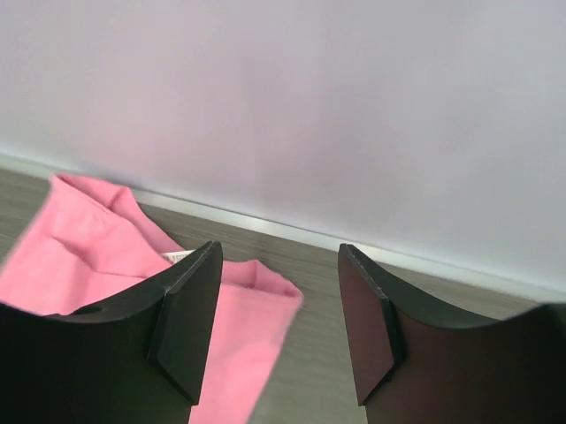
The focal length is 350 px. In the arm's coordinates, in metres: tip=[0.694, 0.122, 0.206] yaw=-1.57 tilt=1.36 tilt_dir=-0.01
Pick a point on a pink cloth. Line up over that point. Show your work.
Pink cloth: pixel (91, 240)
Spot straight below the gripper: (268, 320)
Offset right in the image ~ -0.165 m
Offset up in the image ~ 0.069 m
Image right, in the arm's axes = (cos(yaw), sin(yaw)) = (cos(-1.57), sin(-1.57)) = (0.001, -1.000)
Image up, in the arm's axes = (-sin(yaw), cos(yaw)) = (1.000, 0.001)
Move = offset right * image right + offset up * image up = -0.165 * (0.001, -1.000) + 0.069 * (1.000, 0.001) = (0.069, 0.165) m
Goal = tip + move = (0.694, 0.122) + (0.069, 0.165) = (0.763, 0.287) m
Length of the move = sqrt(0.069**2 + 0.165**2) = 0.179 m
Lined up already (within 0.02 m)? 0.179 >= 0.02, so no
